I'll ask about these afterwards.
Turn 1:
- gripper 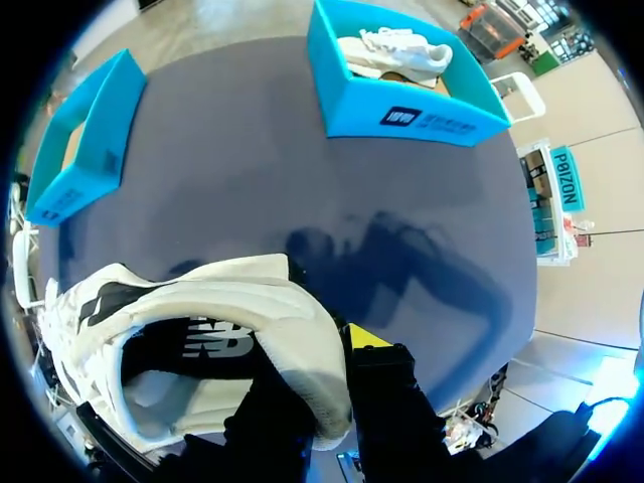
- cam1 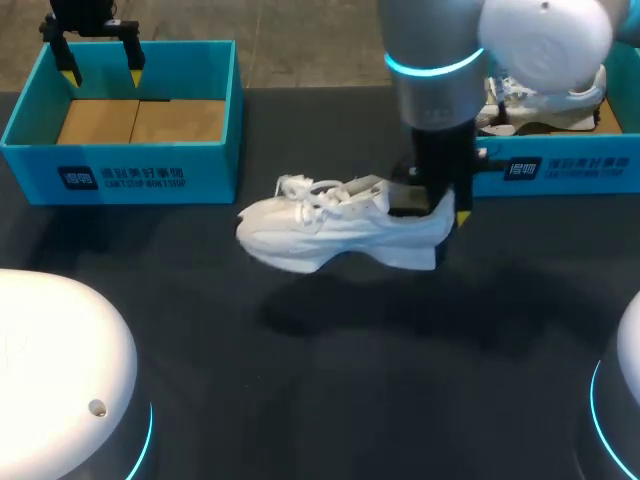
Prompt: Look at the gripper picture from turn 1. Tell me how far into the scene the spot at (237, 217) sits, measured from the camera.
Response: It's about 28.6 cm away.

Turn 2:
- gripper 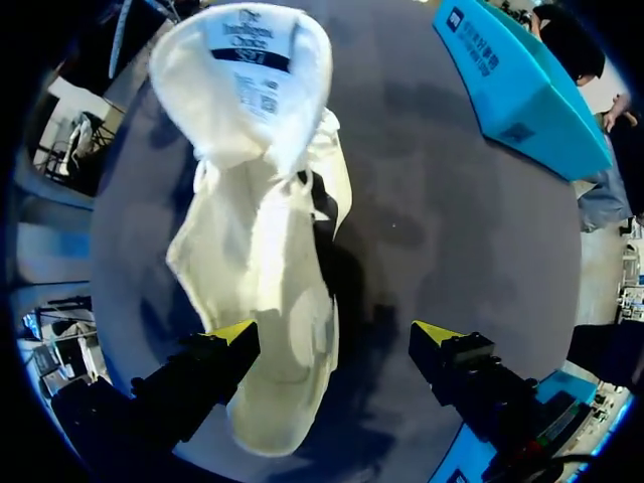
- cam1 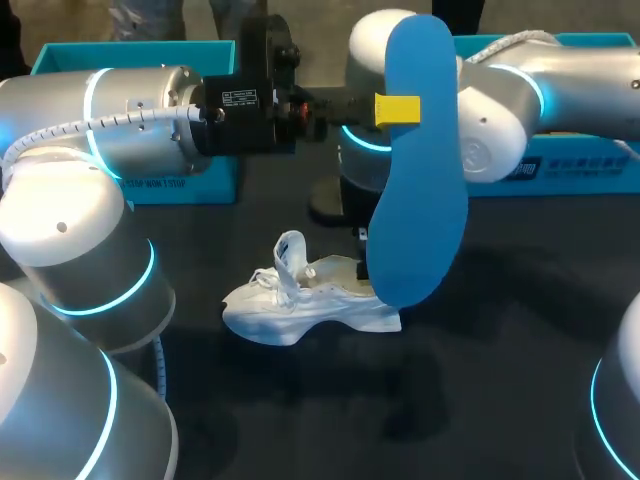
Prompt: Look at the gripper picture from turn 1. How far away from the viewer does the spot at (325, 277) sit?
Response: The camera is 31.4 cm from the spot at (325, 277).

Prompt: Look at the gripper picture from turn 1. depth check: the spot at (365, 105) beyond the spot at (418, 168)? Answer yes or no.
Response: no

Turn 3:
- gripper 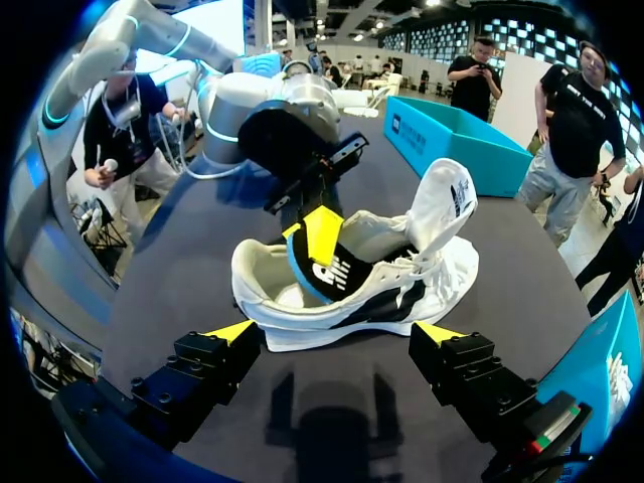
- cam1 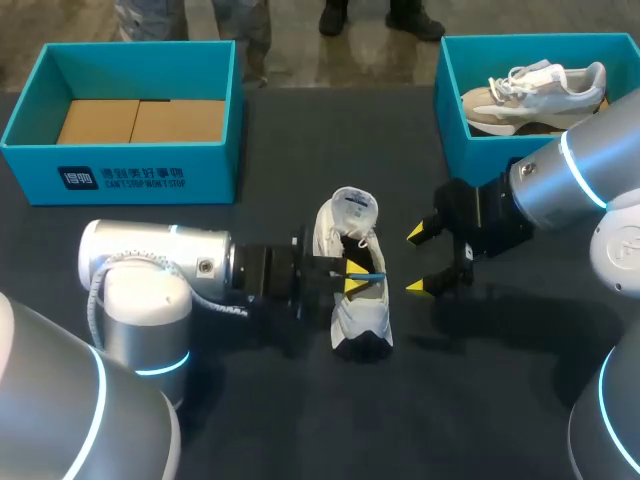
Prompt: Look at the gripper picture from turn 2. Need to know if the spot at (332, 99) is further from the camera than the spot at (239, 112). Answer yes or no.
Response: yes

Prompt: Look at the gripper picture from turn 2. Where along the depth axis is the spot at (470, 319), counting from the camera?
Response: Its depth is about 19.4 cm.

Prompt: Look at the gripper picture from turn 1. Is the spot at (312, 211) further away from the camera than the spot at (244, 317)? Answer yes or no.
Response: yes

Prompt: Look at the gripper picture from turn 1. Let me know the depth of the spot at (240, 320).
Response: Approximately 7.5 cm.

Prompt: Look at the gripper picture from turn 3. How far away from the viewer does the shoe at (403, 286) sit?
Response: Its depth is about 17.8 cm.

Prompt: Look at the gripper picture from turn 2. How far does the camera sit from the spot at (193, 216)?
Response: Estimated at 8.2 cm.

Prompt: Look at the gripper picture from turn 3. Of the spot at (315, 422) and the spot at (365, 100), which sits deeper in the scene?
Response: The spot at (365, 100) is the farther one.

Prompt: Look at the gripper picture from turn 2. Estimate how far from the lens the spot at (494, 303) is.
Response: Estimated at 19.6 cm.

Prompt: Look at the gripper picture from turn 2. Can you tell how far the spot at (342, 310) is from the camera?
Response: That's 19.2 cm.

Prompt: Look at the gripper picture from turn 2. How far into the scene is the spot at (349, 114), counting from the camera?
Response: Maybe 20.3 cm.

